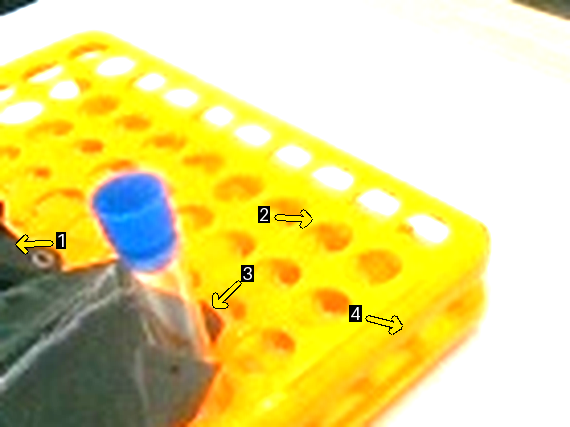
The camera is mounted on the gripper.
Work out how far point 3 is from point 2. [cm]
About 5 cm
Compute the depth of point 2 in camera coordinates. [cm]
About 31 cm
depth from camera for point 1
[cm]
About 25 cm
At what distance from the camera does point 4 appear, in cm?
About 27 cm
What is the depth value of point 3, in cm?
About 28 cm
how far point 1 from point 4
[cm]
About 11 cm
